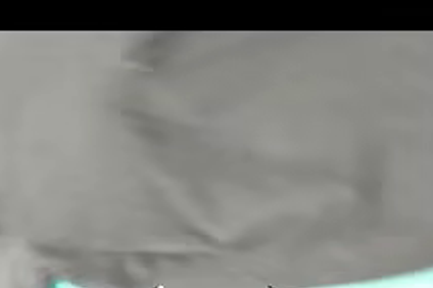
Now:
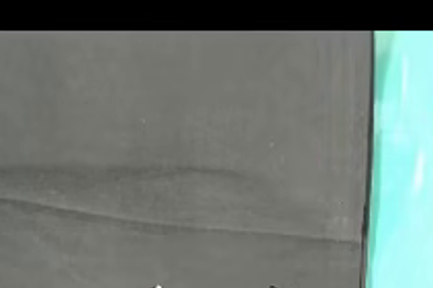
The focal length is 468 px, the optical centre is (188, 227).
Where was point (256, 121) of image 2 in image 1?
out of view
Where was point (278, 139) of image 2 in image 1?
out of view
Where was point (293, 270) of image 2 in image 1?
out of view
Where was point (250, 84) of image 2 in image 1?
out of view
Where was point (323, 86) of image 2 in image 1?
out of view
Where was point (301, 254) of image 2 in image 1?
out of view
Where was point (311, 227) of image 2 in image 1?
out of view
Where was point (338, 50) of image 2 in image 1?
out of view
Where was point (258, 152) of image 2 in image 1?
out of view
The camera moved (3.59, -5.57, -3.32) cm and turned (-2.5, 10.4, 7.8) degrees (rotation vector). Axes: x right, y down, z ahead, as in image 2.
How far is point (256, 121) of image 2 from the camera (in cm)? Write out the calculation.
In image 1: out of view, so can't triangulate
Depth by eye ≈ 31.3 cm
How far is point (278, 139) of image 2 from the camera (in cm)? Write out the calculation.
In image 1: out of view, so can't triangulate
Depth by eye ≈ 31.2 cm
